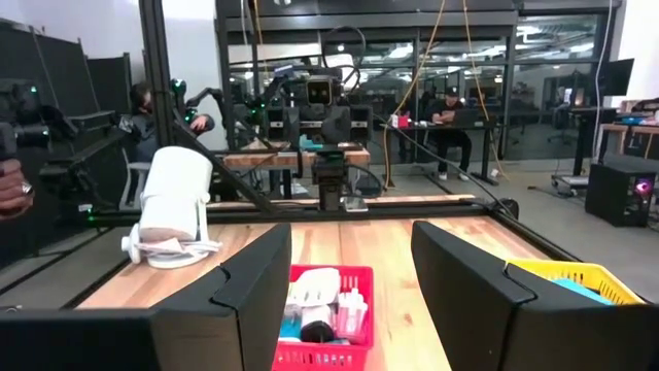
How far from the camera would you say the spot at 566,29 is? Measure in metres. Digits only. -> 4.050
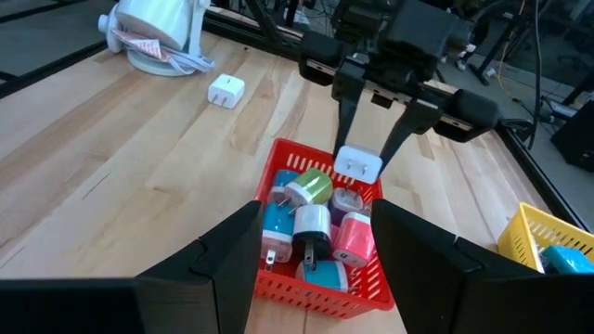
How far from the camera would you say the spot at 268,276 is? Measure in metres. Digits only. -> 0.204
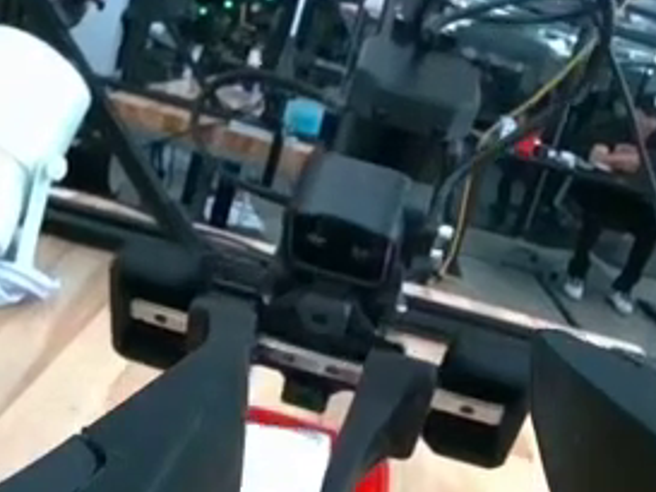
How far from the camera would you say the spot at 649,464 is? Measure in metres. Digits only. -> 0.074
